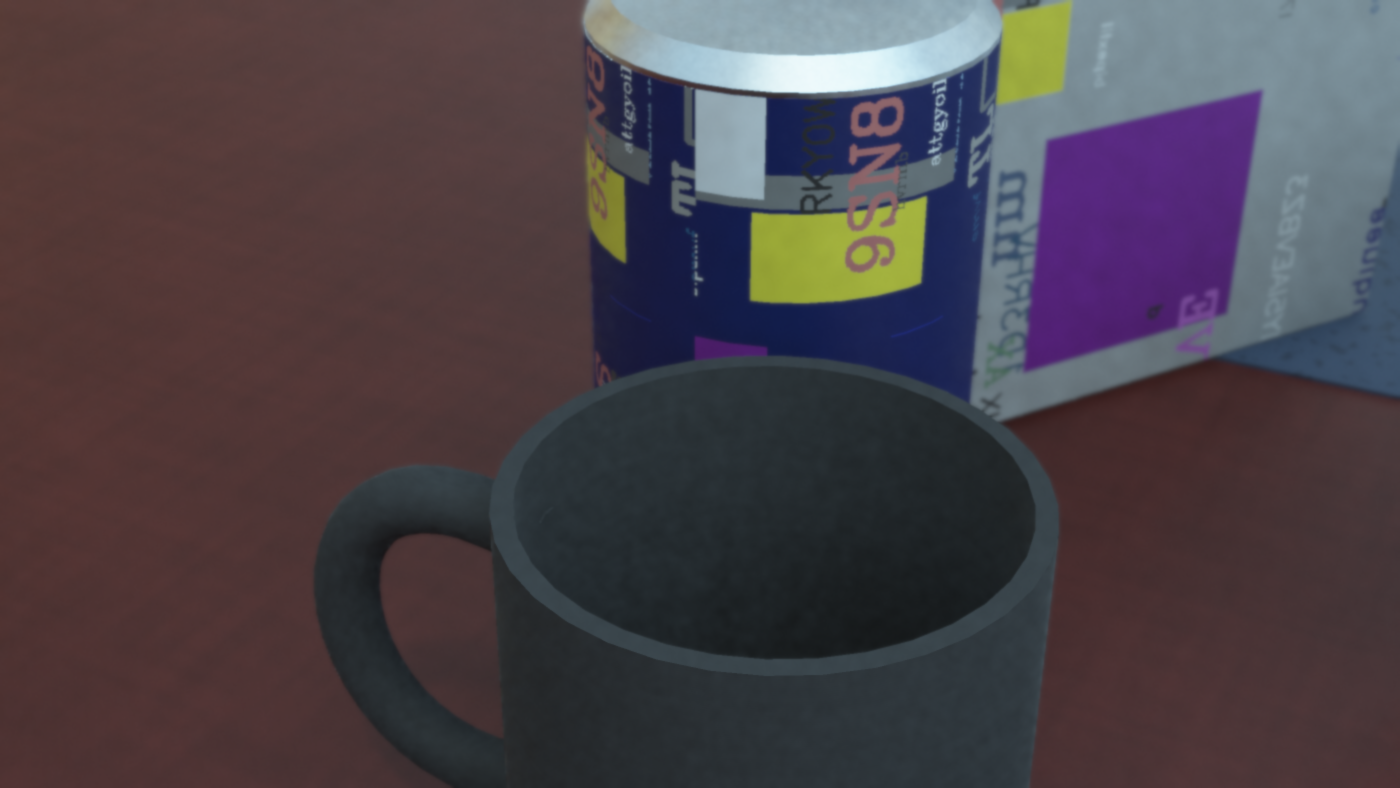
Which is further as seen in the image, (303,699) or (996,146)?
(996,146)

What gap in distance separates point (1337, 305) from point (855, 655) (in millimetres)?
277

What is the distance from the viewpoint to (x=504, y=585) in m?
0.243

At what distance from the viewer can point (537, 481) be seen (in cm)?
26.6

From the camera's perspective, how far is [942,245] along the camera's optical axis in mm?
302

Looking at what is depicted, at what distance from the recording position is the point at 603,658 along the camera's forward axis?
0.228 meters

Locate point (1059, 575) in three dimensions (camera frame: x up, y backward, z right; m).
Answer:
(-0.035, -0.378, 0.070)

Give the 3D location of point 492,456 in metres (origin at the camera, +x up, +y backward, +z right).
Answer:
(-0.013, -0.414, -0.044)

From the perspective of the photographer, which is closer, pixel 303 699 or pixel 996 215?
pixel 303 699

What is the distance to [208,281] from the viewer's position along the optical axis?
1.585ft

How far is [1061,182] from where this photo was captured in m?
0.400

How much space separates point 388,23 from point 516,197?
145 millimetres

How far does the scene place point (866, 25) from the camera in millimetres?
291

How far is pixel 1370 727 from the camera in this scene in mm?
340

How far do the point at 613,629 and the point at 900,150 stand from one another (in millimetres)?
96

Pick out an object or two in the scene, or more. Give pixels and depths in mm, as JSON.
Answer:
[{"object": "mug", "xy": [726, 564], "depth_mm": 300}]

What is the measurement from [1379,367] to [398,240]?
0.798 feet

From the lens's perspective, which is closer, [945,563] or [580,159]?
[945,563]
